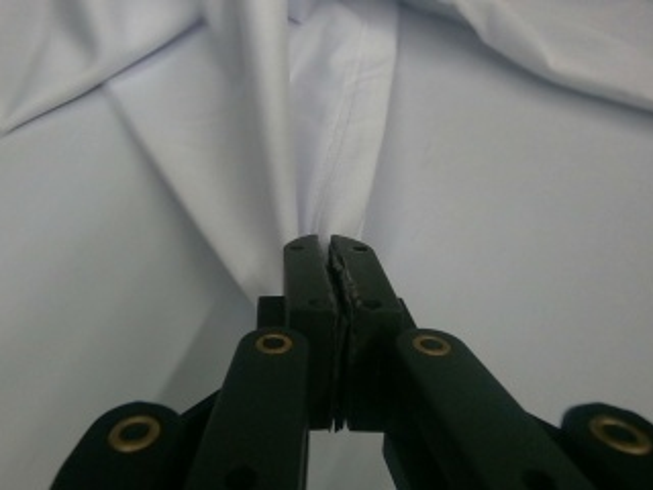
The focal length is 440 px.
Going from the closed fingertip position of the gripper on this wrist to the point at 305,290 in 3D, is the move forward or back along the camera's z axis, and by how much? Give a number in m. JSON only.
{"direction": "back", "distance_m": 0.031}

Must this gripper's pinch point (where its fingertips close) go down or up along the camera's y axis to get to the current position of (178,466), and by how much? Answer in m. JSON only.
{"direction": "down", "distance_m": 0.020}

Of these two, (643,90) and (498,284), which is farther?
(643,90)

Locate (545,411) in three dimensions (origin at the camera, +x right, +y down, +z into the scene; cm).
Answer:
(6.2, 4.7, 13.1)

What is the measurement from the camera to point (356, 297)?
0.271 feet

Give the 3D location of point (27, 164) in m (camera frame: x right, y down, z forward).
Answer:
(-0.106, -0.029, 0.148)

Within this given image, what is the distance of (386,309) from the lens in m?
0.079

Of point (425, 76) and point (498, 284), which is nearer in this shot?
point (498, 284)

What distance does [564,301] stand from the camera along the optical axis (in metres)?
0.144

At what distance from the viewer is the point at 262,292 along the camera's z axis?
122mm

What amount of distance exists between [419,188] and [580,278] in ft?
0.189

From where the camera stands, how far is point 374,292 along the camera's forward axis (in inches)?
3.33

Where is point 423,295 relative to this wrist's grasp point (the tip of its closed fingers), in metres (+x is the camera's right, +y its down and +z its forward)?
(0.031, 0.008, 0.027)

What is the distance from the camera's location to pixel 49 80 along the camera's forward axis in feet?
0.529

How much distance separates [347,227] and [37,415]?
0.342 feet

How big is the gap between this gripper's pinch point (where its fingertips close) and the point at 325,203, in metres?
0.032

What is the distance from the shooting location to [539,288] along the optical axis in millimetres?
145

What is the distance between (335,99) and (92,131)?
0.296 ft

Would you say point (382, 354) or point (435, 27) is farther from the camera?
point (435, 27)

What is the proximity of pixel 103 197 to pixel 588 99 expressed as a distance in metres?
0.183

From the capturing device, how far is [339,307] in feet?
0.282

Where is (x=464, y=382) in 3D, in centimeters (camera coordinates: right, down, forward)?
(2.0, 2.0, 6.5)

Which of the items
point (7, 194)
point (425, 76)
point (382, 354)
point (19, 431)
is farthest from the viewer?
point (425, 76)

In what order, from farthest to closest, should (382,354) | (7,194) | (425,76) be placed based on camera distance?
(425,76)
(7,194)
(382,354)

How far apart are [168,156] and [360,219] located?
71mm

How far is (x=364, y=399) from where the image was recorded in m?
0.079

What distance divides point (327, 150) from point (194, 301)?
6.7 cm
